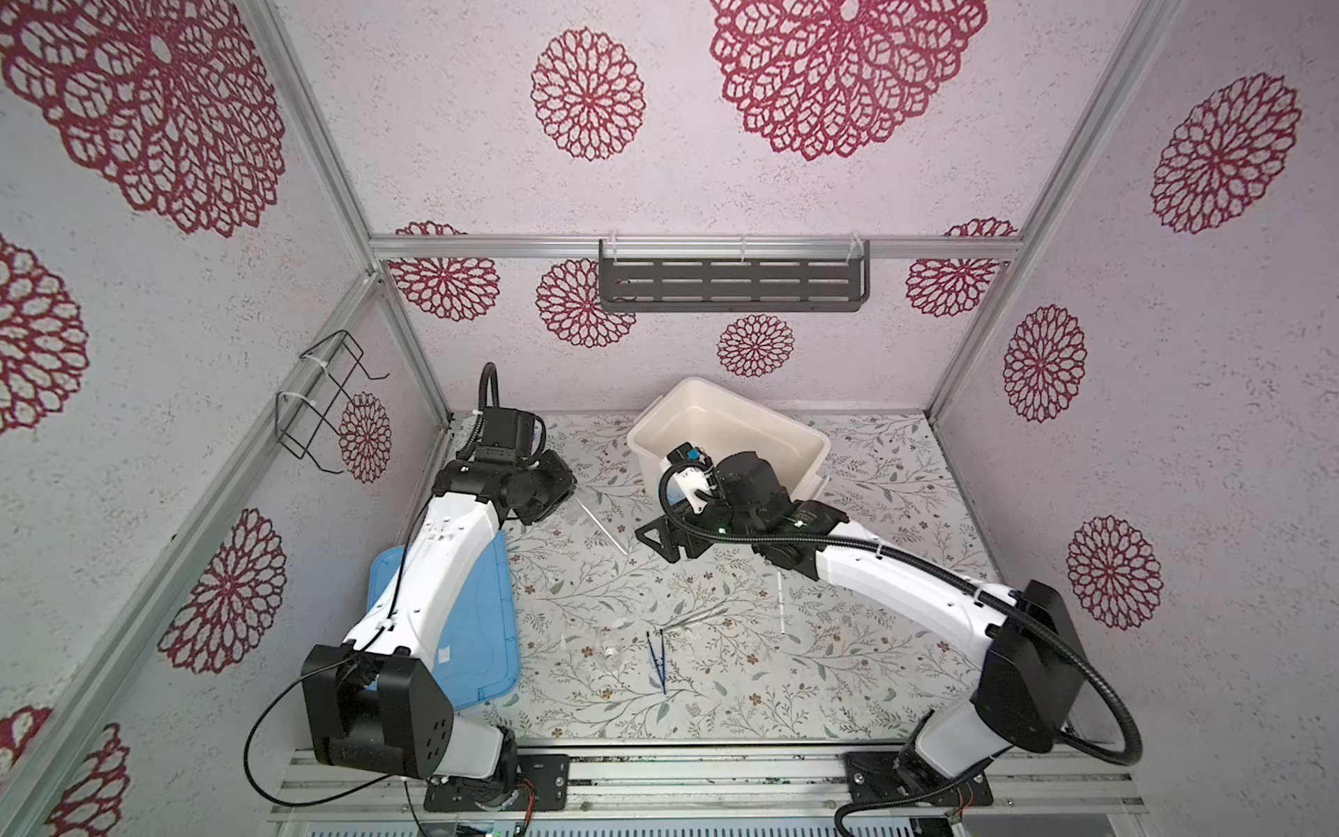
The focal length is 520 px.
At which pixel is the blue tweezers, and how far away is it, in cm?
(660, 660), 86.7 cm
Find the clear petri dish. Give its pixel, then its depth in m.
(610, 653), 0.878 m
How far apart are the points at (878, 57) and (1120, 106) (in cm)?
37.1
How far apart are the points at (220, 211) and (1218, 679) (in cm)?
137.3
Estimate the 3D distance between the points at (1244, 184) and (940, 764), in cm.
77.5
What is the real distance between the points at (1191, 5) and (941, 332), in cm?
55.0
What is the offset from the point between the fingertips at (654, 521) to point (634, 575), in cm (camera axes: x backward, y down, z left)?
-19.0, 12.2, 4.1
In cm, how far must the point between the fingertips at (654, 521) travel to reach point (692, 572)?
23.2
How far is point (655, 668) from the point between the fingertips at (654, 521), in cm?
26.2
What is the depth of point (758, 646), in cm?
88.8
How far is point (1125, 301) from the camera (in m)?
0.764
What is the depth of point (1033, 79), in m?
0.771
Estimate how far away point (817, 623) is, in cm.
91.7
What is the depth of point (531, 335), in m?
1.111
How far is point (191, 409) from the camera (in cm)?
61.1
